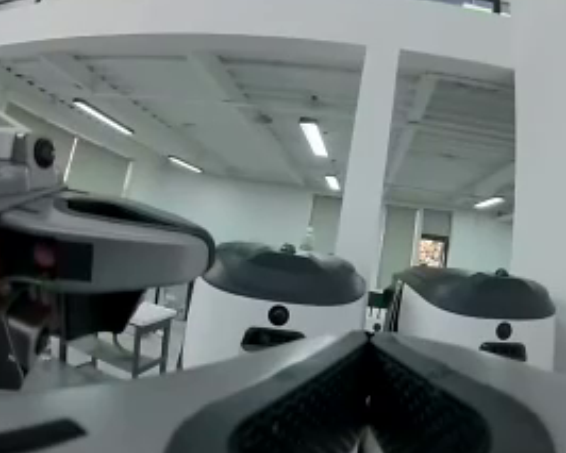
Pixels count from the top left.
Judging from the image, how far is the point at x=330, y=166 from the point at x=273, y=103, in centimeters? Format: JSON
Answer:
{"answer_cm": 201.7}
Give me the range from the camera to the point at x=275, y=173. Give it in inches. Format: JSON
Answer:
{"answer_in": 240.1}
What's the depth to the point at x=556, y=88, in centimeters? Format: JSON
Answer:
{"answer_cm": 104.3}
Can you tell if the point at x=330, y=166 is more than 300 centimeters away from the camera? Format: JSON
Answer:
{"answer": true}
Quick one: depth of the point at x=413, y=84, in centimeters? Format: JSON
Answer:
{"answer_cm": 230.5}
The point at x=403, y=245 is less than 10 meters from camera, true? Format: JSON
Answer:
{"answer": true}
